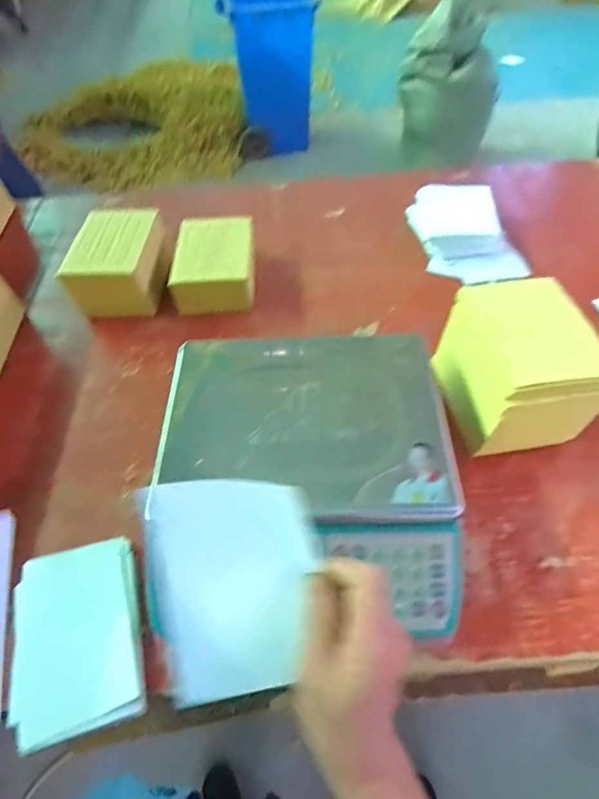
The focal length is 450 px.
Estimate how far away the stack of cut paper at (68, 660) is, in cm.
45.8
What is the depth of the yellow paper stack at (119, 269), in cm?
73.6
